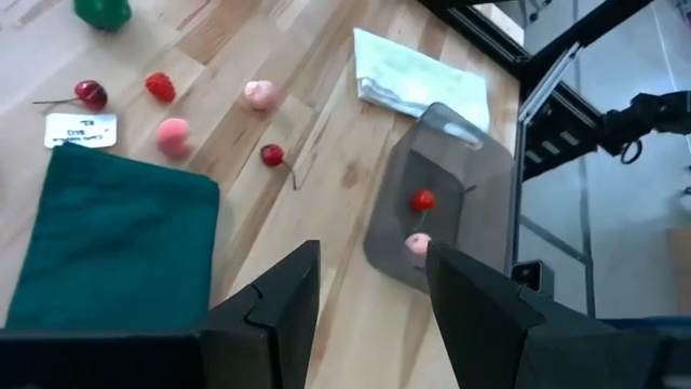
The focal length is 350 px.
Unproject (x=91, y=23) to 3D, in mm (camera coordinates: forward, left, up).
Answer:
(326, 241, 164)

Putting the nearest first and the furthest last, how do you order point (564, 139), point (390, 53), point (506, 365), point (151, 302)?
point (506, 365) < point (151, 302) < point (390, 53) < point (564, 139)

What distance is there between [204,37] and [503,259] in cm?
45.5

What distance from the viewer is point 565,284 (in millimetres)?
2073

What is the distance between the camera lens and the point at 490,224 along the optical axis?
47.0 centimetres

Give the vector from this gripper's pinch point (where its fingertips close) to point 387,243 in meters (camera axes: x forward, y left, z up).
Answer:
(0.235, -0.029, -0.026)

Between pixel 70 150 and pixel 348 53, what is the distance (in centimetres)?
35.3

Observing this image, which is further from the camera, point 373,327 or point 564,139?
point 564,139

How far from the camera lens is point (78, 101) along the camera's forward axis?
305 millimetres

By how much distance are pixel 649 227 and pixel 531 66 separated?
3.121 m

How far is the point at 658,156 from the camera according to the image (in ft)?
11.540

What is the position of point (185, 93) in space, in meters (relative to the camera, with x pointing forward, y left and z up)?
(0.355, 0.166, 0.107)

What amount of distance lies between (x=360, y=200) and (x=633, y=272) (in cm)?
297.5

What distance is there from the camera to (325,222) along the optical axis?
0.377 metres

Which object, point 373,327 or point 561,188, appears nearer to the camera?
point 373,327

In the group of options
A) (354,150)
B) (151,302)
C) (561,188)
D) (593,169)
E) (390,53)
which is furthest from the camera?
(593,169)

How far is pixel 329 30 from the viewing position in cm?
49.2

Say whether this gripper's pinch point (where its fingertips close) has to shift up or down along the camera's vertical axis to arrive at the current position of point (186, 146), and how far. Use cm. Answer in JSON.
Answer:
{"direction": "up", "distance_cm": 6.6}

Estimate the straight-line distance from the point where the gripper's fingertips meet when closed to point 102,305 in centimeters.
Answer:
24.4

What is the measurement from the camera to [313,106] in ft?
1.402

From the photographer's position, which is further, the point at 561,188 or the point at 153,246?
the point at 561,188

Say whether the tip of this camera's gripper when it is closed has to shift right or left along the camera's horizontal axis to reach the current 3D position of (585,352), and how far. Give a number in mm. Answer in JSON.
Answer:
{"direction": "right", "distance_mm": 22}

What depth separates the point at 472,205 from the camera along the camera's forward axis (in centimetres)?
48.0

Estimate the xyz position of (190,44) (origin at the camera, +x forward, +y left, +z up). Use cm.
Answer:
(37.9, 17.1, 16.7)

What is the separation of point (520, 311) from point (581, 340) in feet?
0.055

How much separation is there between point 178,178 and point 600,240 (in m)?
2.903

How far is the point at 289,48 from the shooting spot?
0.445 m
